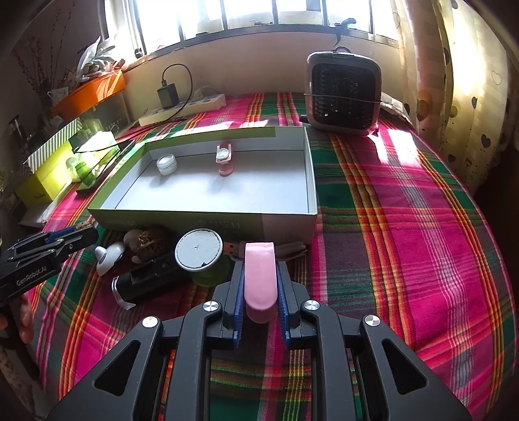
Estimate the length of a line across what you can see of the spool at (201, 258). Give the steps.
Actual span: about 2.9 cm
Opposite edges: (182, 268), (223, 248)
Span in the image = sqrt((223 - 182)^2 + (268 - 248)^2) = 46 px
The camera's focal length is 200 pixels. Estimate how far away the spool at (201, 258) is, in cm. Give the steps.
Depth = focal length * actual span / span in the image = 200 * 2.9 / 46 = 12.6 cm
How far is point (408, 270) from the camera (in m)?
0.125
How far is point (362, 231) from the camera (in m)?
0.157
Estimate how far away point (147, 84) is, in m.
0.471
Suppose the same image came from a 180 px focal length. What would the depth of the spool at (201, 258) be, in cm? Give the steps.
Depth = focal length * actual span / span in the image = 180 * 2.9 / 46 = 11.3 cm
